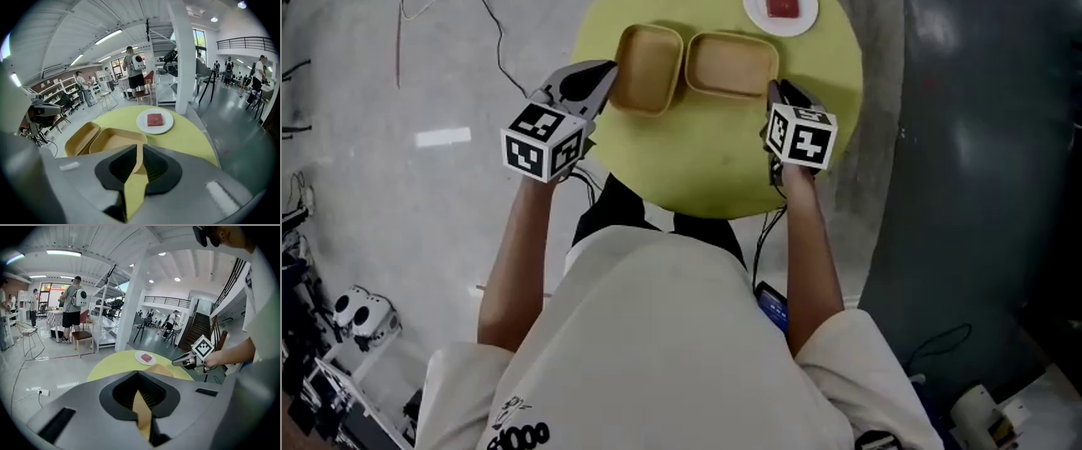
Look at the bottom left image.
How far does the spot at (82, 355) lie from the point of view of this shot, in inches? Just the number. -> 42.8
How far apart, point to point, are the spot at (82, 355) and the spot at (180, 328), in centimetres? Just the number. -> 312.4
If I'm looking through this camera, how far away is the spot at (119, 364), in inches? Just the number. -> 13.0
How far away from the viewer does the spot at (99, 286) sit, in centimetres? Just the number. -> 200.7
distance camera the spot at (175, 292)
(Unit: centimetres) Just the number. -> 534.4
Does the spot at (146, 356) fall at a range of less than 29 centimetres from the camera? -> no
